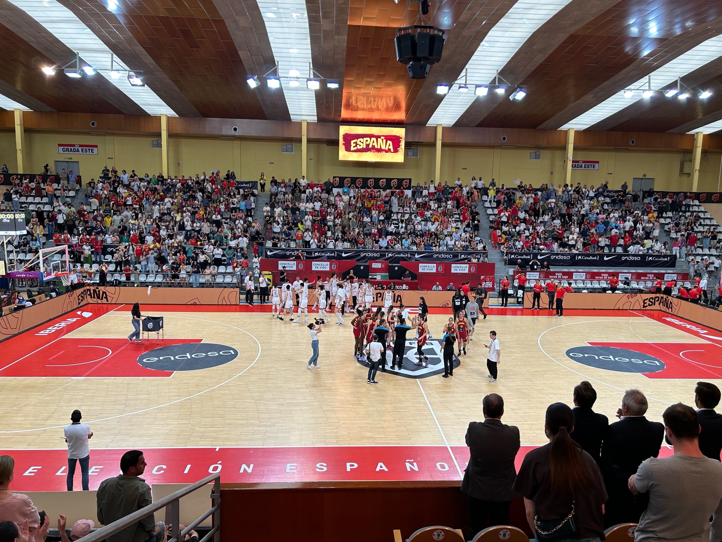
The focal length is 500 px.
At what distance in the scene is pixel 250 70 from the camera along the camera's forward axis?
24078mm

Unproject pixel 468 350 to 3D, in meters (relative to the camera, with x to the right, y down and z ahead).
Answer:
(3.71, 2.74, 17.06)

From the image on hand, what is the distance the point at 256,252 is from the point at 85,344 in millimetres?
11815

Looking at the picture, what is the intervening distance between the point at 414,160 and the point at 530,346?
23392mm

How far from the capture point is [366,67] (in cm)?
2308

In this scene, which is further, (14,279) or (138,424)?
(14,279)

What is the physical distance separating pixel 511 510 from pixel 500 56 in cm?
2137

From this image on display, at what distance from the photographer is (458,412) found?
1166 cm

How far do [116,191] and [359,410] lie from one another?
95.0 feet

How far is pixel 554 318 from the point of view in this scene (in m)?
22.7

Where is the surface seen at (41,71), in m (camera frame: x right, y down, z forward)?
(-16.14, -10.07, 25.05)

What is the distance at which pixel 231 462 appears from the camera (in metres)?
9.09

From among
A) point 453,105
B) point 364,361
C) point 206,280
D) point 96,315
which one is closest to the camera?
point 364,361

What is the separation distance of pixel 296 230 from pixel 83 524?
26.6 metres

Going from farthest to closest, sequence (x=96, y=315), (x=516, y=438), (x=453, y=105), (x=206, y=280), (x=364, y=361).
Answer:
(x=453, y=105) > (x=206, y=280) > (x=96, y=315) > (x=364, y=361) > (x=516, y=438)

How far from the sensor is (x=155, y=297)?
23750mm

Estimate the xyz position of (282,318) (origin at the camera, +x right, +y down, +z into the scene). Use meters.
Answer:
(-3.38, 2.04, 21.34)

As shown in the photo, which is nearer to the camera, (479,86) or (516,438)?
(516,438)

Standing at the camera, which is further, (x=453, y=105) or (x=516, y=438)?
(x=453, y=105)

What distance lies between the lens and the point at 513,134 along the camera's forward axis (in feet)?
121

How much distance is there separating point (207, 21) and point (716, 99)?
2708 centimetres

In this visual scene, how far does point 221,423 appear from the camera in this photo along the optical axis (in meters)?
10.8

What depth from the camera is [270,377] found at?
13.8m
